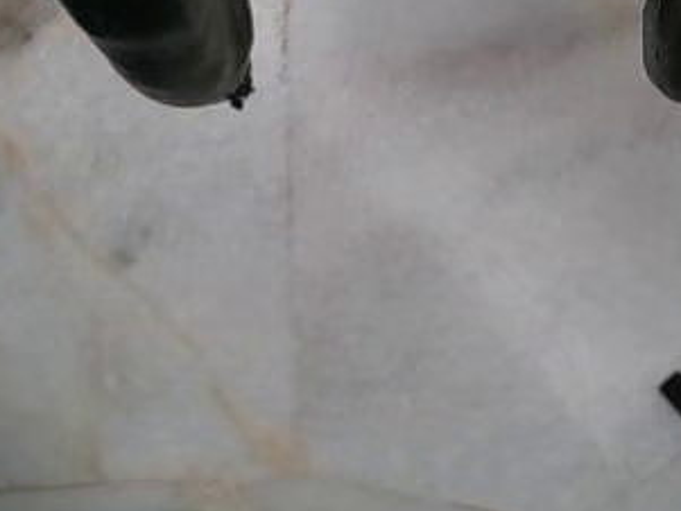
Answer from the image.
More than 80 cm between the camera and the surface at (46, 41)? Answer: no
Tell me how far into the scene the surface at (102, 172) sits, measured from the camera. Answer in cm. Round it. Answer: around 64 cm
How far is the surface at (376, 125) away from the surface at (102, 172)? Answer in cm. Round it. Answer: around 19 cm
